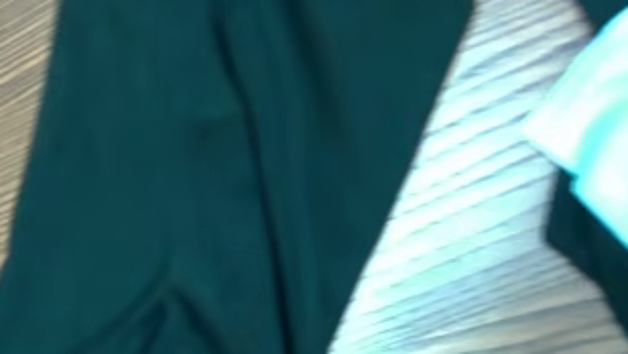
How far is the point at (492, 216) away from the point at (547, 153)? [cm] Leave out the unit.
3.8
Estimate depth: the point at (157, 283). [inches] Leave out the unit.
13.8
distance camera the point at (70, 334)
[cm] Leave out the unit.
36.1
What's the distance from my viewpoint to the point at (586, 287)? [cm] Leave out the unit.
31.0
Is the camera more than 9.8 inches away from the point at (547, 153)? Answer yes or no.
Yes.
